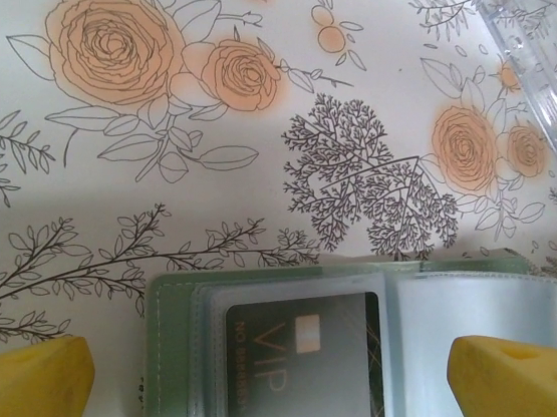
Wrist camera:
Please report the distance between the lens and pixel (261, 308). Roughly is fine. ~12 cm.
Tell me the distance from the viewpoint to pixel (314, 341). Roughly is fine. ~12 cm.
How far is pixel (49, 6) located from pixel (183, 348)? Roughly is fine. ~11 cm.
